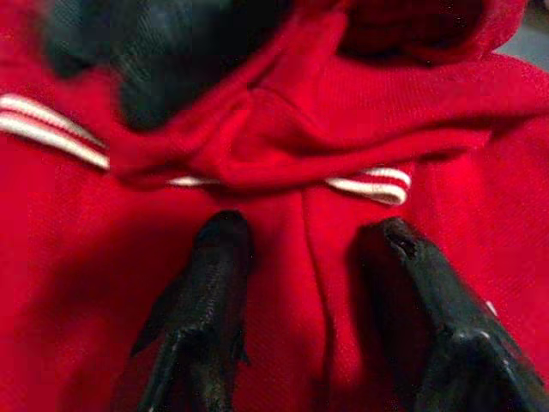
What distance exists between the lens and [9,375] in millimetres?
80

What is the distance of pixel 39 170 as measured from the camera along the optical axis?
10.5 centimetres

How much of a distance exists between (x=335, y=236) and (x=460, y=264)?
0.035 meters

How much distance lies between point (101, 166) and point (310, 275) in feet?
0.229

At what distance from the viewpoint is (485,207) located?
0.342 feet

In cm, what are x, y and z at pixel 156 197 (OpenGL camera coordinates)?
(-3.7, 0.3, -10.5)

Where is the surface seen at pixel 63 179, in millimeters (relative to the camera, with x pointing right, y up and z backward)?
(-65, 9, -105)

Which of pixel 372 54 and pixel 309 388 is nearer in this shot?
pixel 309 388

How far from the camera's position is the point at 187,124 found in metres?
0.088

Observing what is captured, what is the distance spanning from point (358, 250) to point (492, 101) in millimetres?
57

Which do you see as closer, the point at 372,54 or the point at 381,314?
the point at 381,314

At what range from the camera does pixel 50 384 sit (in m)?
0.081

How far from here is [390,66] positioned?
0.111 m

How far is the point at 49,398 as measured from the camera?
0.080m

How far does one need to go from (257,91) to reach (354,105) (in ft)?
0.093

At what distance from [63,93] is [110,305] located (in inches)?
2.40

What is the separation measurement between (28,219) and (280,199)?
2.89 inches

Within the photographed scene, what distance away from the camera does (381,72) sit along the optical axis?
10.9cm

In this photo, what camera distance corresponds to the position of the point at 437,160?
0.353 ft

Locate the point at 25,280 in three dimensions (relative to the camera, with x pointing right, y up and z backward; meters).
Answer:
(-0.068, -0.019, -0.092)
